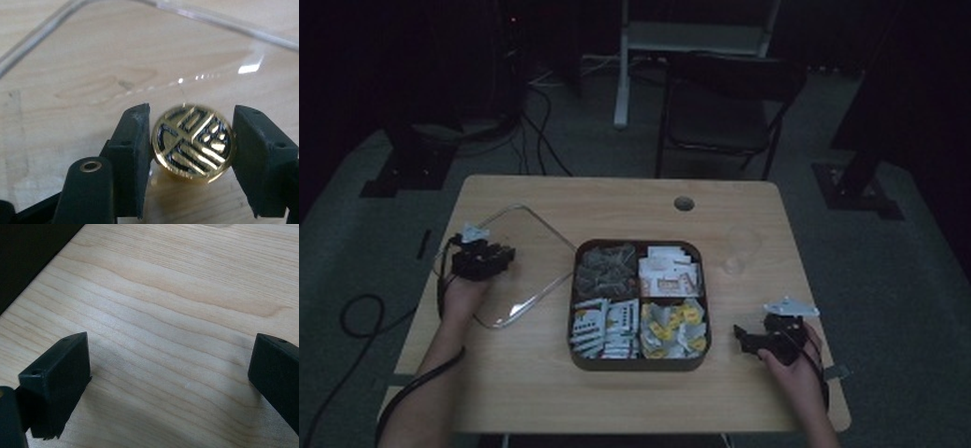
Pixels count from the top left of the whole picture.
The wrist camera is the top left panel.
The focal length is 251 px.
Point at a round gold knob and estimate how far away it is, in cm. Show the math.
Location: (192, 144)
Edges: (153, 136), (233, 148)
Span in the image = √((233 - 153)² + (148 - 136)²) = 81 px
Physical span ≈ 2.9 cm
Depth = focal length · physical span / span in the image = 251 · 2.9 / 81 = 9.0 cm
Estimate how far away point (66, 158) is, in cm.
12.3
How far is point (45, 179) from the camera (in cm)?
11.7
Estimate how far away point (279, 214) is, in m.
0.079
